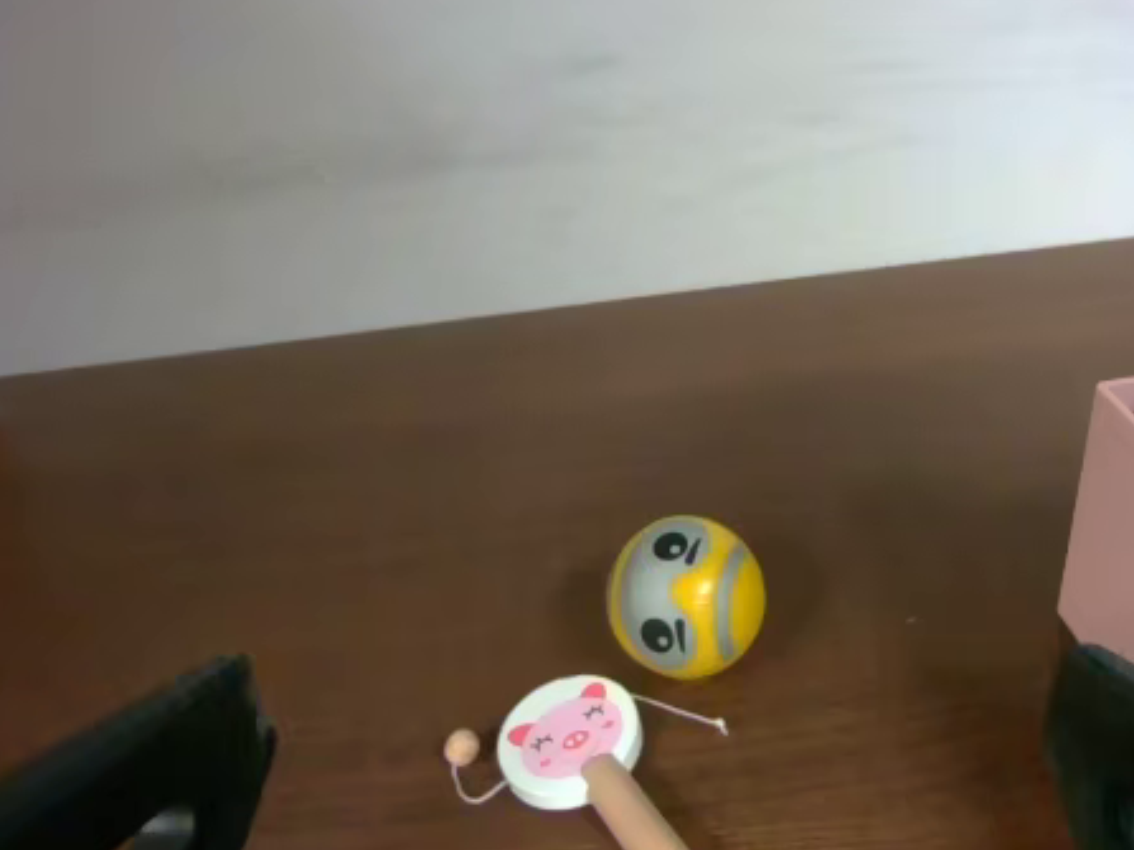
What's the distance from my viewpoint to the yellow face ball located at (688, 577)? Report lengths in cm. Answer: around 28.1 cm
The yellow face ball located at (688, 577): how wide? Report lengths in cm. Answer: around 5.6 cm
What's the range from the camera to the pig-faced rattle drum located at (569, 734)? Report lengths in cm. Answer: around 28.3 cm
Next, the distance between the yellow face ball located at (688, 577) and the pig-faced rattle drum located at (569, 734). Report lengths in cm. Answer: around 6.8 cm
